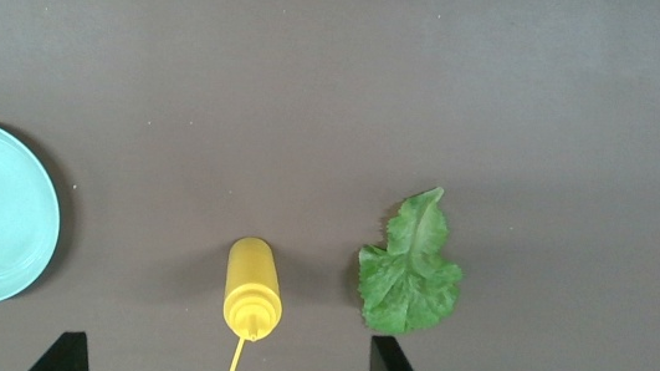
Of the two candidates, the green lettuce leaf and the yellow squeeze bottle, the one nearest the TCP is the yellow squeeze bottle.
